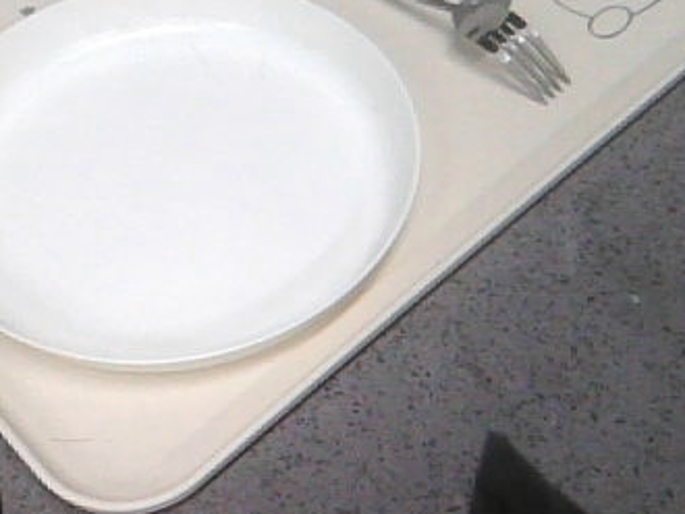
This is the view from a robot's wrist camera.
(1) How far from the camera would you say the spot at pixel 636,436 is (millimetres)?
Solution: 322 mm
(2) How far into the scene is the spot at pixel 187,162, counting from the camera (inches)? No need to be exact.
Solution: 15 in
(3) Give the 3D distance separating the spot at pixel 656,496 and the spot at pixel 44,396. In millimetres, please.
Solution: 190 mm
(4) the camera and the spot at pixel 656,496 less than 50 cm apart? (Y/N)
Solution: Y
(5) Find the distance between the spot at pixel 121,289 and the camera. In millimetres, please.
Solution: 344 mm
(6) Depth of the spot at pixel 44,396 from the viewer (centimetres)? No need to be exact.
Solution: 32 cm
